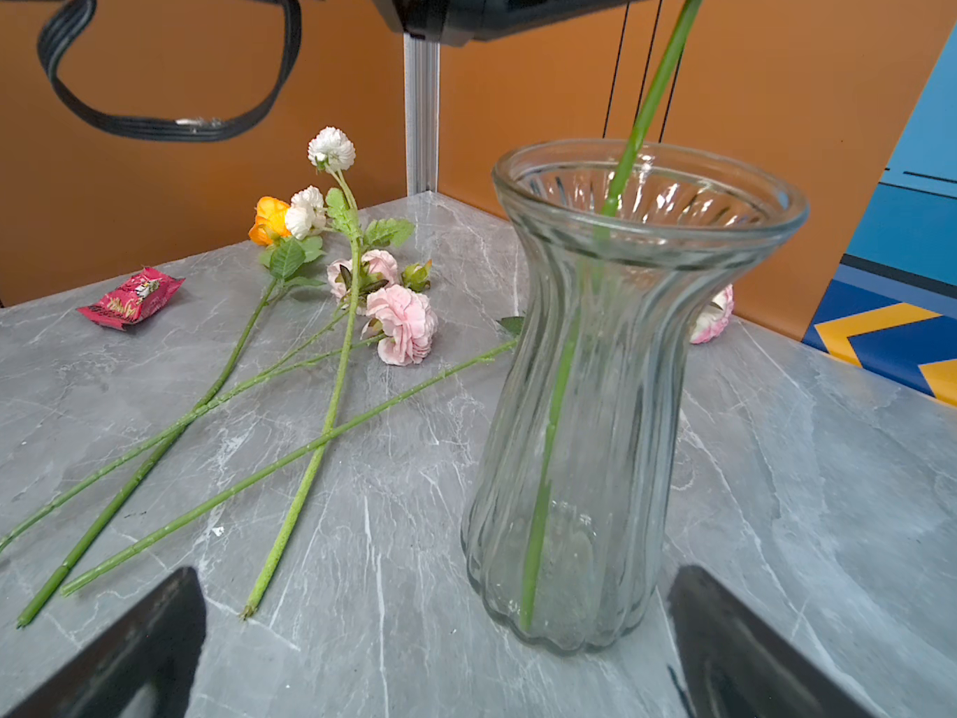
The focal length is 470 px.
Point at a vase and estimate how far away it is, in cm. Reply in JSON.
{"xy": [600, 426], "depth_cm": 17.8}
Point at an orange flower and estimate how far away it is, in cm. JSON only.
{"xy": [268, 227], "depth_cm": 59.6}
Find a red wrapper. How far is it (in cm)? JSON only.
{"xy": [147, 291], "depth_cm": 48.2}
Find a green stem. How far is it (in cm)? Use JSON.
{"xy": [180, 521], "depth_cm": 28.4}
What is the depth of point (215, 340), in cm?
45.5
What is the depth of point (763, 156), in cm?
47.9
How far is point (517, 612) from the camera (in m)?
0.228
